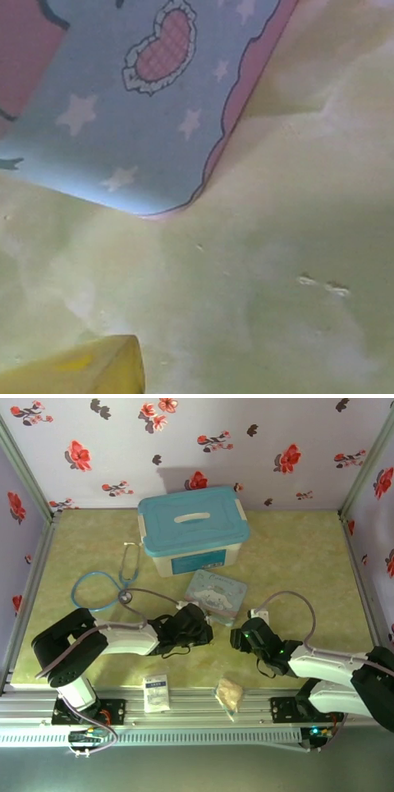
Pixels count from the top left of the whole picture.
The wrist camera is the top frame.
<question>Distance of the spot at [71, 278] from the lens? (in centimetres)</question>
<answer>13.2 centimetres</answer>
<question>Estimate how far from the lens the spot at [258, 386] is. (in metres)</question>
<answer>0.108 metres</answer>
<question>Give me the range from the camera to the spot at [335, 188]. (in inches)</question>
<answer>4.3 inches</answer>
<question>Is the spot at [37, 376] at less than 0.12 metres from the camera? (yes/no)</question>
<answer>yes</answer>
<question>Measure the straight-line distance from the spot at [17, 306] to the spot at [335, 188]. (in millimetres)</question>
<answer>82 millimetres</answer>
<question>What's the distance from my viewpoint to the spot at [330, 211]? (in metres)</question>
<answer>0.108 metres</answer>
